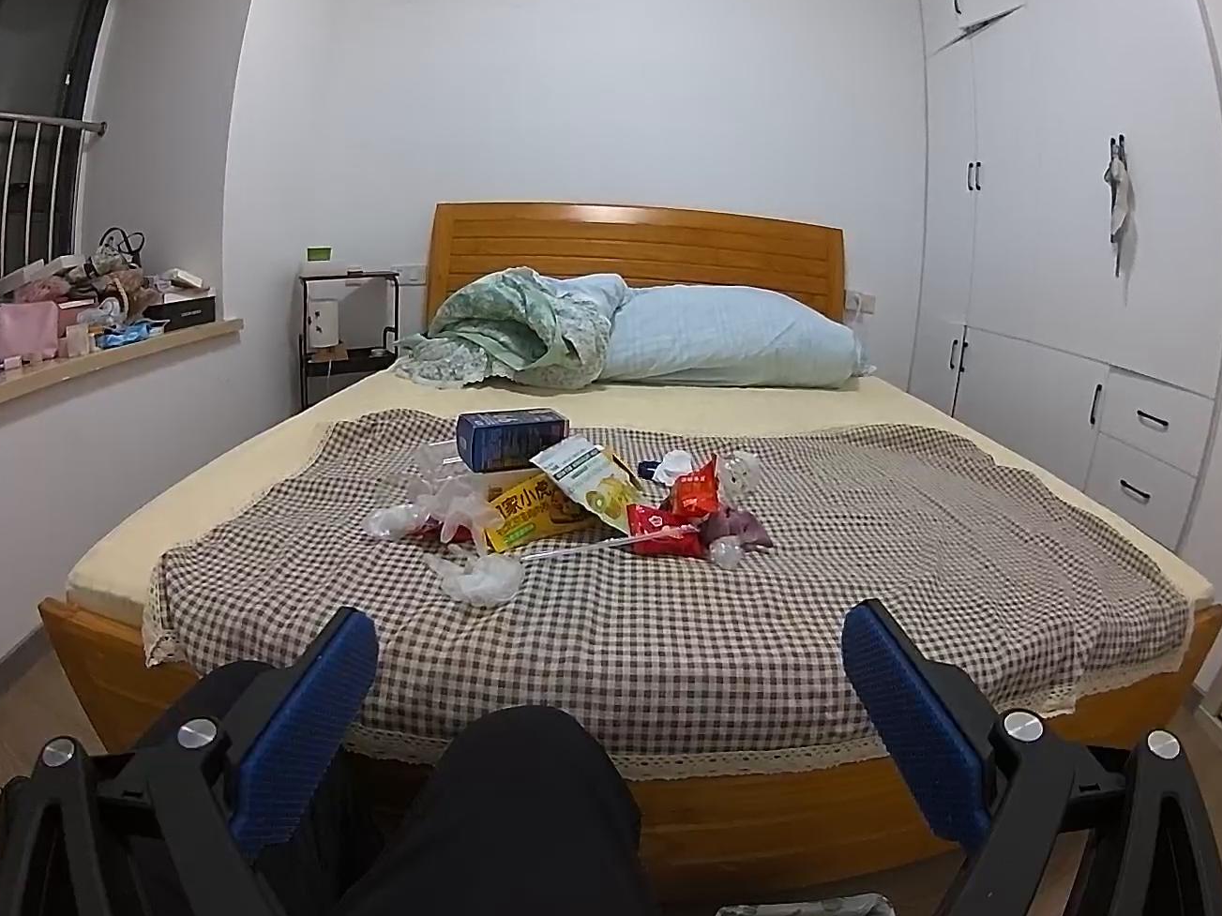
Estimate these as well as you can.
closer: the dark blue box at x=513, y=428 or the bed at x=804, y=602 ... bed
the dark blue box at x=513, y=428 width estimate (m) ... 0.070
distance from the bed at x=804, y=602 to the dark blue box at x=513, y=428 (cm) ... 38.8
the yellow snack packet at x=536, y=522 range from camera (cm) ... 65.6
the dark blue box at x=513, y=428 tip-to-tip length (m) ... 0.136
